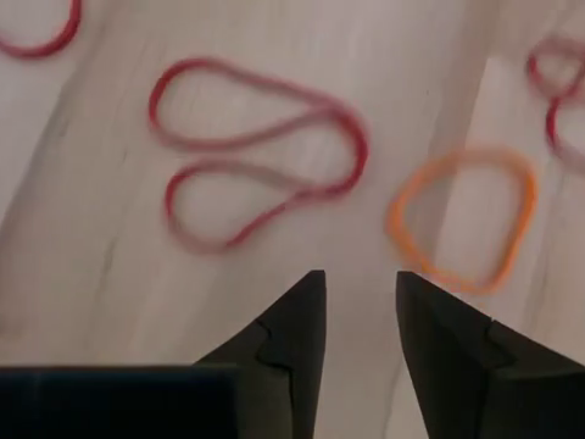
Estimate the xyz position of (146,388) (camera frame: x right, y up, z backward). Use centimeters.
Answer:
(-1.3, -1.5, -3.6)

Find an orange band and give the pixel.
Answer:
(464, 220)

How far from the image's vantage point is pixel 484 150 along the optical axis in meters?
0.15

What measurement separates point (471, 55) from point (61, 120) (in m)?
0.15

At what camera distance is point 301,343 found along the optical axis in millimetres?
68

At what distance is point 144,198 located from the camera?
132mm

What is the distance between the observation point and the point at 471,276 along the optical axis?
14.7cm

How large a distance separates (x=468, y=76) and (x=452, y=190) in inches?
1.90

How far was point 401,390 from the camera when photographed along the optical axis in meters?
0.14

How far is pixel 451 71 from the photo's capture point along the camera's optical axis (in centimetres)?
15.3

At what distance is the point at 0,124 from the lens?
128mm

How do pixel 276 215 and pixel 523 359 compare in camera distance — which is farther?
pixel 276 215

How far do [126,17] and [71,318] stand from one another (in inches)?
3.90

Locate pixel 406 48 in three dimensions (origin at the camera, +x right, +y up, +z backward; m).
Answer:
(0.045, 0.067, -0.151)

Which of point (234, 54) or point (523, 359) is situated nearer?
point (523, 359)

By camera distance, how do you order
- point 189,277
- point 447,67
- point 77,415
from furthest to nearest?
point 447,67 > point 189,277 > point 77,415

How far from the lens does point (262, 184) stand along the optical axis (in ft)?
0.45

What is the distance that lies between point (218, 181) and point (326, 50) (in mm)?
63
